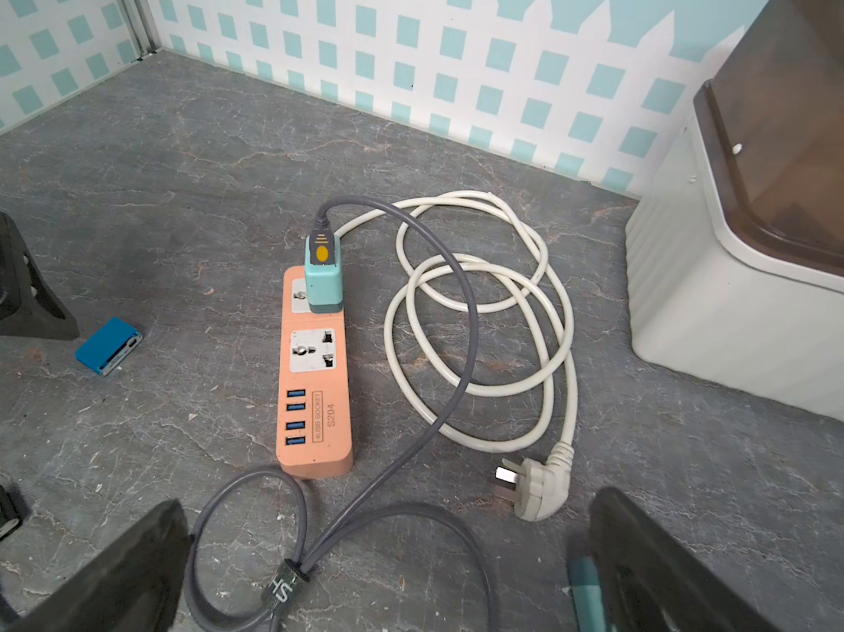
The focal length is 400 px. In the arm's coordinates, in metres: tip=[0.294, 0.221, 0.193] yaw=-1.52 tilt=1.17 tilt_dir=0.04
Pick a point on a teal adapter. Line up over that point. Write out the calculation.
Teal adapter: pixel (323, 276)
Spot straight below the gripper: (372, 612)
Gap right in the image ≈ -0.040 m
Gap up in the image ≈ 0.175 m
Image right, in the arm's axes = (cos(yaw), sin(yaw)) = (cos(-1.52), sin(-1.52)) = (0.051, -0.999)
Image up, in the arm's axes = (-sin(yaw), cos(yaw)) = (0.999, 0.051)
Move = gap right · image right + gap up · image up = -0.040 · (0.051, -0.999) + 0.175 · (0.999, 0.051) = (0.173, 0.049) m
New position = tip + move = (0.294, 0.221) + (0.173, 0.049) = (0.467, 0.270) m
Length of the move = √(0.173² + 0.049²) = 0.180 m
Lined up before moving (within 0.02 m)? 0.180 ≥ 0.02, so no
